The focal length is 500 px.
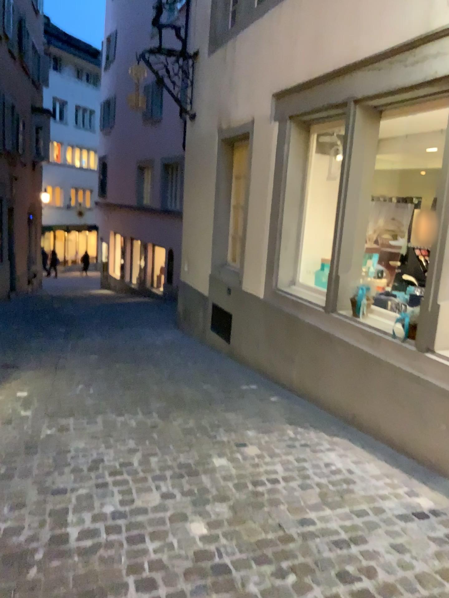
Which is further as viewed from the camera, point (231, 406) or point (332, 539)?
point (231, 406)

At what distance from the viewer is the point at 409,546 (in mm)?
2203

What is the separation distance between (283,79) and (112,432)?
371cm

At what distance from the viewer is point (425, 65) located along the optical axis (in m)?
3.13

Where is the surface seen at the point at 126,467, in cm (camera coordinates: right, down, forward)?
(-58, 104, 296)

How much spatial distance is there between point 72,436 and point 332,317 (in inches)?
87.3

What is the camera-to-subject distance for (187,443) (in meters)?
3.36

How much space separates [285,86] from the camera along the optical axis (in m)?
4.89

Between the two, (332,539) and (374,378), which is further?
(374,378)

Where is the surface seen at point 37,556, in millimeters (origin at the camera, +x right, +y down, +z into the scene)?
(-782, 1108, 2098)

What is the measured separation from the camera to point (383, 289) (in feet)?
13.2

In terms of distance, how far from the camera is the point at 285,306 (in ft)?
15.9

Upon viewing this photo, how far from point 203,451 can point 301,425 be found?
903 millimetres

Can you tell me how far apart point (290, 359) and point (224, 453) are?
5.49 ft

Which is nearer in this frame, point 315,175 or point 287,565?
point 287,565

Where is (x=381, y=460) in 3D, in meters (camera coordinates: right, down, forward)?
(1.00, 1.06, 3.16)

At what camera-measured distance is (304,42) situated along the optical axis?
4.65 meters

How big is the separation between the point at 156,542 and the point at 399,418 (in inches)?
72.4

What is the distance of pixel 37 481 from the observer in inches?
109

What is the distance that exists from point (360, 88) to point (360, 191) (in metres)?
0.76

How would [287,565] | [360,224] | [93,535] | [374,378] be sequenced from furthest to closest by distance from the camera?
[360,224], [374,378], [93,535], [287,565]

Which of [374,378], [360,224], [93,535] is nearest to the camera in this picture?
[93,535]

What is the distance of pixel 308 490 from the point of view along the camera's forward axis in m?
2.72
